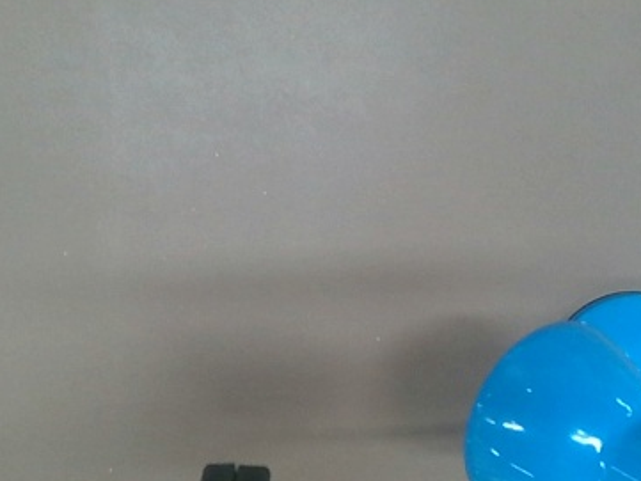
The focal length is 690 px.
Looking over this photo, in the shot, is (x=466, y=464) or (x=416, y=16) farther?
(x=416, y=16)

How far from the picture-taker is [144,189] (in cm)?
55.3

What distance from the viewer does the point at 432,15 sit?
0.552 metres

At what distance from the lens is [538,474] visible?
357mm

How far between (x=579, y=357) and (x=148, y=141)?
35.9cm

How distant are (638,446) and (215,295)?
0.337 m

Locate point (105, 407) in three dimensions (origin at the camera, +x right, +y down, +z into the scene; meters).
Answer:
(-0.184, 0.142, 0.573)

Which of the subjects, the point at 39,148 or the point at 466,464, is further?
the point at 39,148

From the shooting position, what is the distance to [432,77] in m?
0.558

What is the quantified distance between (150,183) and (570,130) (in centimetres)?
34.5

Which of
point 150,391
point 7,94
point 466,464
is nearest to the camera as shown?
point 466,464

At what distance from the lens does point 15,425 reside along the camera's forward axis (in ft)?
1.868

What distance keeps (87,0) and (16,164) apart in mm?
142

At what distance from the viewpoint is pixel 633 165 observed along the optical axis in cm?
57.8

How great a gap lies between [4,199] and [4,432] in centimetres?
20.0

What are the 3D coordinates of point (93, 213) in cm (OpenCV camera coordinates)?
(-18.6, -2.2, 55.3)

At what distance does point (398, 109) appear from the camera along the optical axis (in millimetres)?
559

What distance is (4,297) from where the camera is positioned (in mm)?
556

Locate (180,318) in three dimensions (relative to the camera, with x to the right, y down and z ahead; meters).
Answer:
(-0.118, 0.065, 0.568)

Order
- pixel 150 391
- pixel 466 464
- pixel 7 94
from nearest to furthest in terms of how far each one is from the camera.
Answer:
pixel 466 464 < pixel 7 94 < pixel 150 391

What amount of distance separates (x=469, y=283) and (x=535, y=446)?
0.775 ft

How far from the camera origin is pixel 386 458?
595mm

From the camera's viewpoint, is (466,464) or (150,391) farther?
(150,391)
